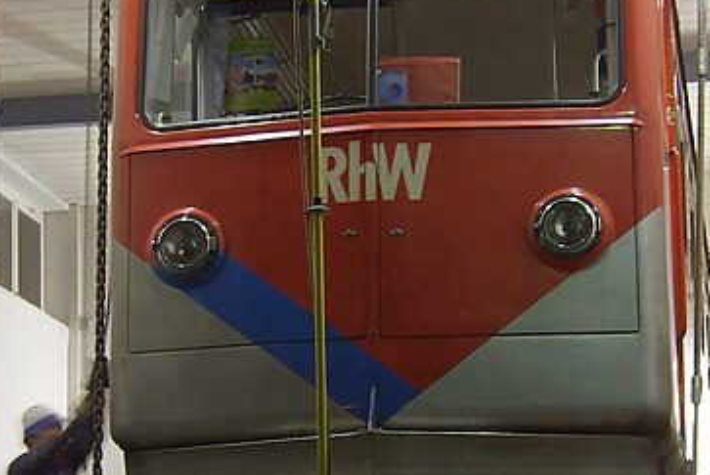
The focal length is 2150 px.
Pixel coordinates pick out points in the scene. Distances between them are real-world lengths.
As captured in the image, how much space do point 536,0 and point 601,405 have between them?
1499 millimetres

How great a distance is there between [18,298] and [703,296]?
14.7 metres

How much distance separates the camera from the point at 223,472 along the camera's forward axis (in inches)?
282

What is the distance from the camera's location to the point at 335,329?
723 centimetres

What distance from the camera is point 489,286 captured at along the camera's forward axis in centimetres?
723

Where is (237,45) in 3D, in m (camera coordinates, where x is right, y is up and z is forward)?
(-0.42, 0.69, 7.79)

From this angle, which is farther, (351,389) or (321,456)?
(351,389)

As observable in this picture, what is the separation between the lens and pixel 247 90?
772cm

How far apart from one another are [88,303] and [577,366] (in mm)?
18452

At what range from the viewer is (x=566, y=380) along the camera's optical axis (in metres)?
7.05

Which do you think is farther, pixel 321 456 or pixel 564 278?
pixel 564 278

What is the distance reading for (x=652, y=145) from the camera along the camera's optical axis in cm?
732

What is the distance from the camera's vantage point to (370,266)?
726 centimetres

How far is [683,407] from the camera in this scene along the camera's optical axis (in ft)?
24.7

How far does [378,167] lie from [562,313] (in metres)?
0.81

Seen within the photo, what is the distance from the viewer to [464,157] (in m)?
7.34

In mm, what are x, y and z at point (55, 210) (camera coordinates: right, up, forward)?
(-3550, 325, 25506)

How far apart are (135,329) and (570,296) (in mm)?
1504

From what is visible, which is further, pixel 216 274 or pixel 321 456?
pixel 216 274

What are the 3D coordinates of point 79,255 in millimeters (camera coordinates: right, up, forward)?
(-3258, -208, 25389)

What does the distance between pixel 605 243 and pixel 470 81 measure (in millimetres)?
760
